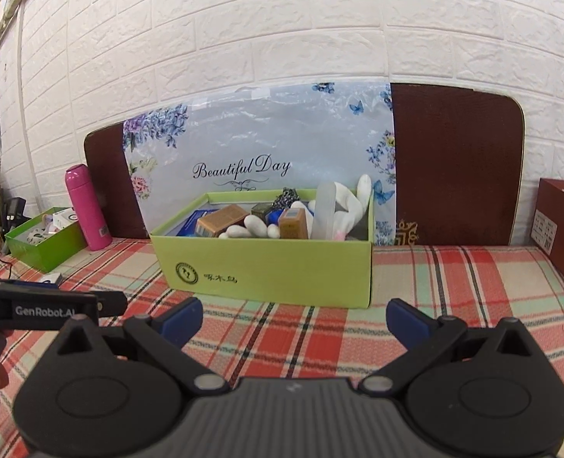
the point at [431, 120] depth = 13.3 inches
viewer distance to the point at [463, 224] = 15.0 inches
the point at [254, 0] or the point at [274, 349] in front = the point at [274, 349]
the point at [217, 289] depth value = 14.1 inches
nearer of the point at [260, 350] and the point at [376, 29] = the point at [260, 350]
